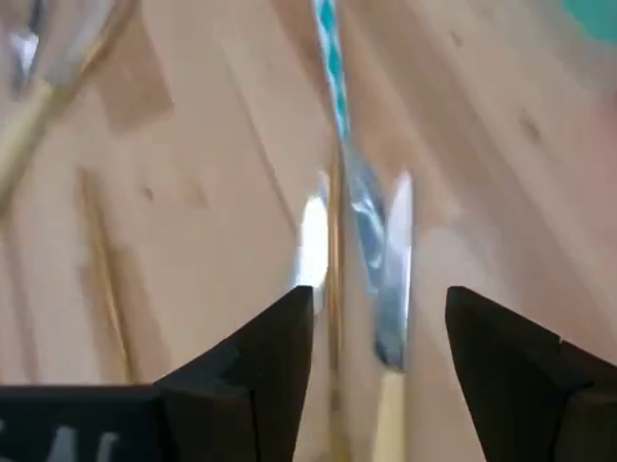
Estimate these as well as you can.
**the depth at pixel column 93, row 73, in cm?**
That's 29.6 centimeters.

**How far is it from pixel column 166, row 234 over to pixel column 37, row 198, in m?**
They're about 0.093 meters apart.

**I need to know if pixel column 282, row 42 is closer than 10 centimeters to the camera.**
No

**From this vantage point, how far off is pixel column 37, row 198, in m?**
Looks like 0.276 meters.

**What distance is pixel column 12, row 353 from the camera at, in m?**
I'd estimate 0.250 meters.

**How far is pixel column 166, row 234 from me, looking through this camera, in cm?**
About 25.4 centimeters.

